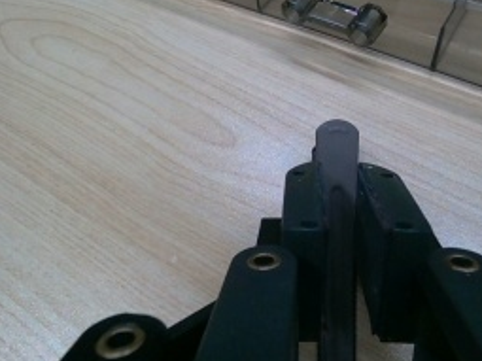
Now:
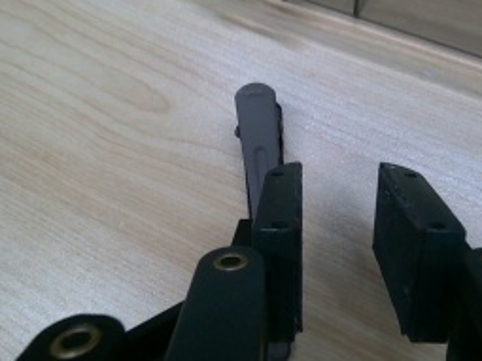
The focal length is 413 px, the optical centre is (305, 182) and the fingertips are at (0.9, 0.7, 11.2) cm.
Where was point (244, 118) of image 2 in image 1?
[324, 154]
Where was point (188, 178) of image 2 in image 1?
[250, 216]
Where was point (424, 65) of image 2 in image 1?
out of view
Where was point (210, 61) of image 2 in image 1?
[281, 102]
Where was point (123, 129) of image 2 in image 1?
[186, 160]
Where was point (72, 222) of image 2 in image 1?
[122, 251]
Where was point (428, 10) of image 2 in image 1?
out of view
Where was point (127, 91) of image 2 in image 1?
[194, 124]
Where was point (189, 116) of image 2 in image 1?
[255, 152]
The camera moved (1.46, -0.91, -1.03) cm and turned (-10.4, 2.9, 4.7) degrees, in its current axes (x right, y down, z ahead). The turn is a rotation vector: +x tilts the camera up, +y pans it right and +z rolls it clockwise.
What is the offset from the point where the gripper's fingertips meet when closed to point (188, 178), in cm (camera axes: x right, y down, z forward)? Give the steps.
Same point in image 1: (250, 216)
Lens distortion: small
With the camera's turn undone = (250, 216) rotated by (10.4, -2.9, -4.7) degrees = (228, 146)
Parallax in x = 228 − 188 = 40 px
Pixels from centre = 228 − 305 = -77 px
Depth = (focal length × move right − pixels from centre × move ahead) / parallax = (413 × 1.46 − (-77) × (-1.03)) / 40 = (602.98 − 79.31) / 40 = 523.67 / 40 = 13.1 cm
Right of the camera = (x − centre x) × depth / focal length = (188 − 305) × 13.1 / 413 = -3.7 cm
Down from the camera = (y − centre y) × depth / focal length = (178 − 182) × 13.1 / 413 = -0.1 cm
Offset = (right, down, depth) − fingertips = (-3.7, -0.1, 13.1) − (0.9, 0.7, 11.2) = (-4.6, -0.8, 1.9) cm
Would the fingertips close on that exact spot? no
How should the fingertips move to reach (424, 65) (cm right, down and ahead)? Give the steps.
Same point in image 1: out of view, so can't triangulate
Depth ≈ 13.7 cm
Right of the camera = (x − centre x) × depth / focal length = (424 − 305) × 13.7 / 413 = 3.9 cm
Down from the camera = (y − centre y) × depth / focal length = (65 − 182) × 13.7 / 413 = -3.9 cm
Offset = (right, down, depth) − fingertips = (3.9, -3.9, 13.7) − (0.9, 0.7, 11.2) = (3.0, -4.6, 2.5) cm
Would the fingertips close on that exact spot? no
